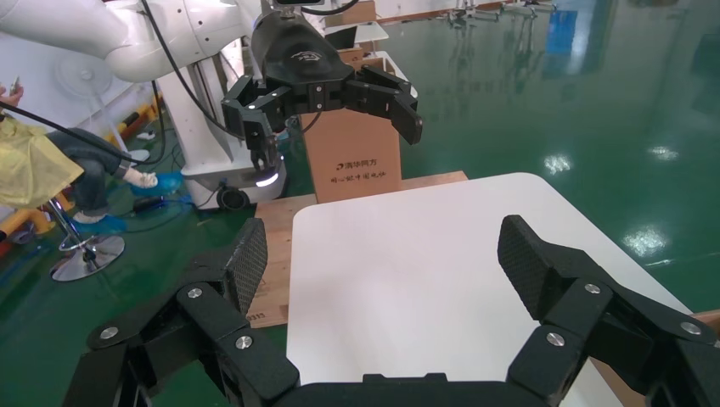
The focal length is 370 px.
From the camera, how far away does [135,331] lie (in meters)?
0.086

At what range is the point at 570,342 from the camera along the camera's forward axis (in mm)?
78

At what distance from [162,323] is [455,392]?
0.074 m

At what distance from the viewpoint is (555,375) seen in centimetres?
7.0

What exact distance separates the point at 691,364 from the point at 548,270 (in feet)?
0.130

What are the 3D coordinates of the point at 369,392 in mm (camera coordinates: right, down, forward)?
(1, 33, 67)

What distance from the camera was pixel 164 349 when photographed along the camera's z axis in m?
0.093

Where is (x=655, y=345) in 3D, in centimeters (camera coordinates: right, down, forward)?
(7.0, 3.3, 8.8)

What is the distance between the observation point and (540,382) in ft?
0.226

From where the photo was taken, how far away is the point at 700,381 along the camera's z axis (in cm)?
7.5

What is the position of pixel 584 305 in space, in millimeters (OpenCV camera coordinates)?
(55, 24, 90)

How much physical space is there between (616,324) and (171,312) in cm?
11.7

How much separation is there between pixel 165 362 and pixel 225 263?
31mm

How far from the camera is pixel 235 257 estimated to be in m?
0.117

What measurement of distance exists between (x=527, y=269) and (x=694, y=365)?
5.2 cm

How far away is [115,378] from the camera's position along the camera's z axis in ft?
0.241

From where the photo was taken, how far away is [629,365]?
0.311 feet
